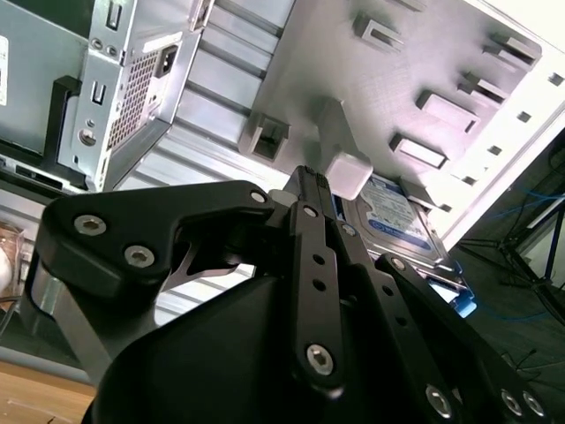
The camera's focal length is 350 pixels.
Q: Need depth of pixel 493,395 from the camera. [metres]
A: 0.08 m
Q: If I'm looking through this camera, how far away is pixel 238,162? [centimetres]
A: 38 cm
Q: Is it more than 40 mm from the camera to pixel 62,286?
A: yes
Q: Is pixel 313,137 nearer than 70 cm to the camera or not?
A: yes
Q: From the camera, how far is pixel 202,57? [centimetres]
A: 32 cm
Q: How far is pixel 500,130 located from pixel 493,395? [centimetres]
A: 35 cm
